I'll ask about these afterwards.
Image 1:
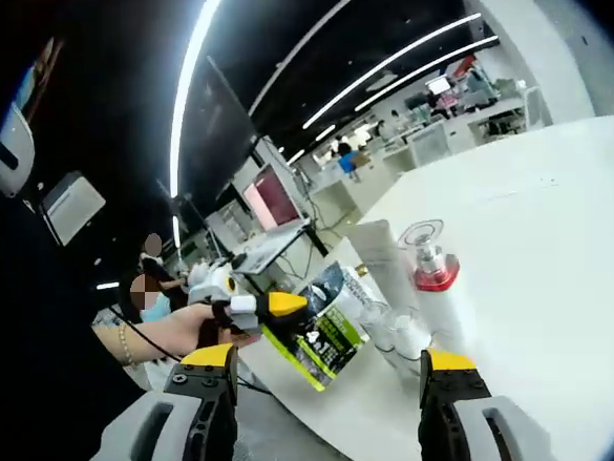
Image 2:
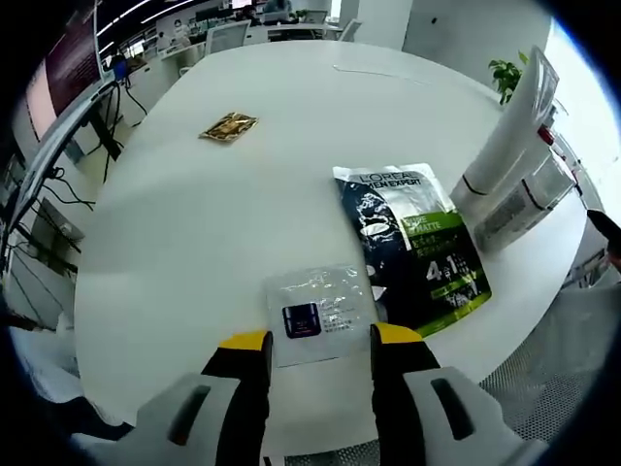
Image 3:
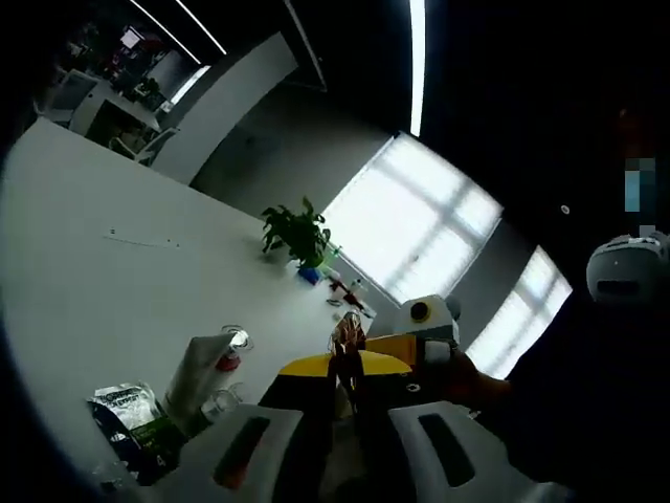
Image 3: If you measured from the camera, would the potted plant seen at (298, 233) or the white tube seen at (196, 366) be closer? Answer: the white tube
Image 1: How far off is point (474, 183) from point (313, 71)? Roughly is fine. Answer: 154 inches
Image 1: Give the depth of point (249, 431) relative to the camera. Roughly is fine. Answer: 9 inches
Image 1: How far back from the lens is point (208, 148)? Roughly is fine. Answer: 33 inches
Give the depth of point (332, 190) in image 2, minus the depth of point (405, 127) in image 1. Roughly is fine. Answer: -176 inches
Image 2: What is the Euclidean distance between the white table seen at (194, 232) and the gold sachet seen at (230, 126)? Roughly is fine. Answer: 6 inches
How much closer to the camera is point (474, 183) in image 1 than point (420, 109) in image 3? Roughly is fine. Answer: 50 inches
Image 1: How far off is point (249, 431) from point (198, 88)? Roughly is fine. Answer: 38 inches
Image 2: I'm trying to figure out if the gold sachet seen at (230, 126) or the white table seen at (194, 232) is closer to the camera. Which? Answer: the white table
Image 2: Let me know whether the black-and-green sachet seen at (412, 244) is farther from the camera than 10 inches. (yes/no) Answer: no
